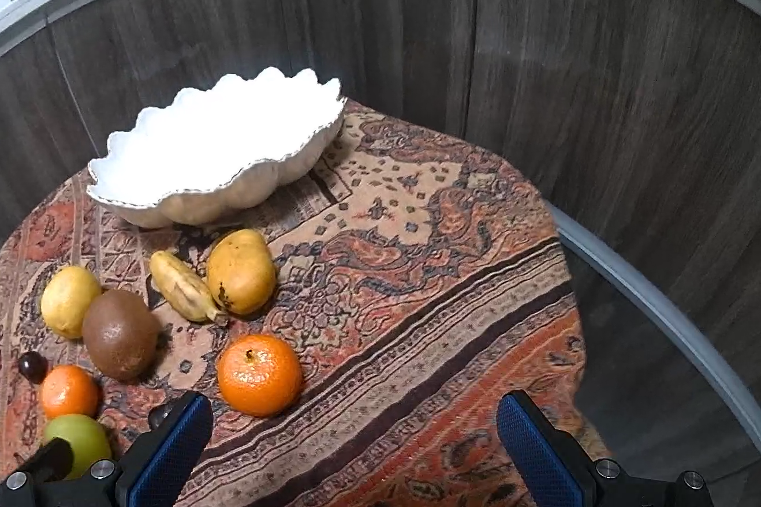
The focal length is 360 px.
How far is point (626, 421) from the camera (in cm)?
38.7
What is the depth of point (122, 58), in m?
0.390
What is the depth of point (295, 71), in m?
0.603
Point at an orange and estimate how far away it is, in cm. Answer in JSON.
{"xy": [260, 378], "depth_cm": 17.6}
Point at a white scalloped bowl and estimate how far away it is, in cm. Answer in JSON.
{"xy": [205, 157], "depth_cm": 37.8}
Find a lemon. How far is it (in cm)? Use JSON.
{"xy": [67, 295], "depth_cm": 20.8}
